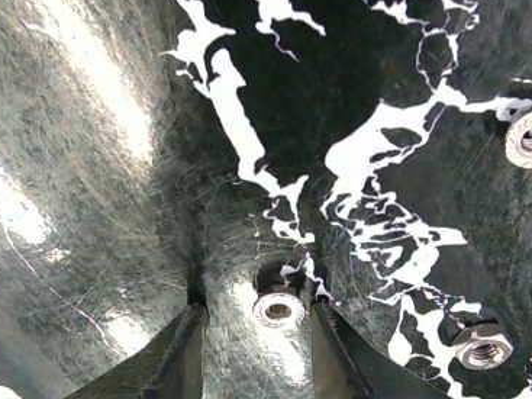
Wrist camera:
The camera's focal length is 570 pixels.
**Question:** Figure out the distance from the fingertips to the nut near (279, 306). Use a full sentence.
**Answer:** Measured from the fingertips, the nut near (279, 306) is 0.3 inches away.

